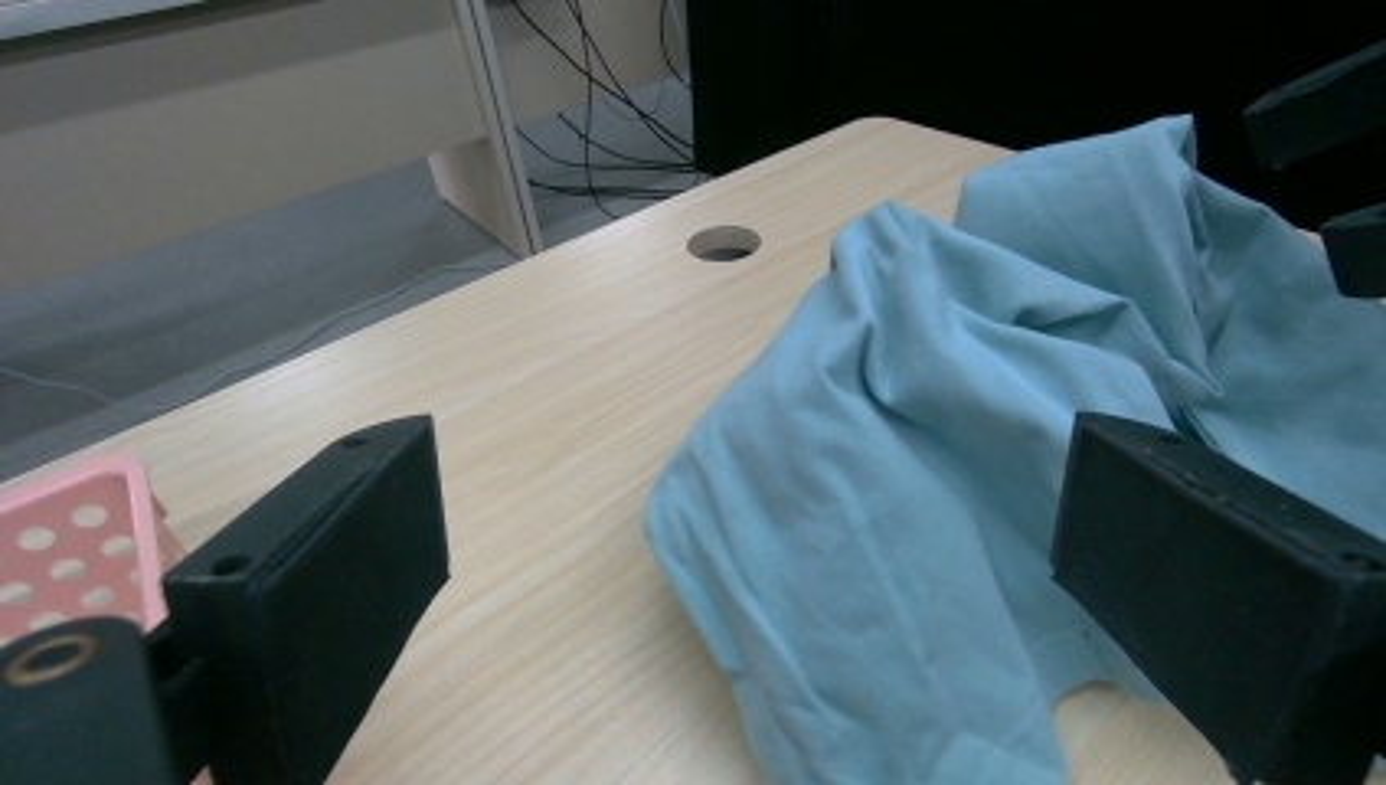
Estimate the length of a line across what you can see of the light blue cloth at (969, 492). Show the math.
Real span ≈ 23.3 cm
Edges: (729, 683), (1298, 232)
Span in the image = √((1298 - 729)² + (683 - 232)²) = 726 px
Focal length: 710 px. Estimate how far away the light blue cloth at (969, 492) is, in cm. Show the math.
Distance from the camera = focal length · real span / span in the image = 710 · 23.3 / 726 = 22.8 cm
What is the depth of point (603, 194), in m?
2.004
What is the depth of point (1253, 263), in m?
0.233
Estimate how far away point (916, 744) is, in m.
0.187
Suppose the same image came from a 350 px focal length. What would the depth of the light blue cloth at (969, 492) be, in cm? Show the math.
Distance from the camera = focal length · real span / span in the image = 350 · 23.3 / 726 = 11.2 cm
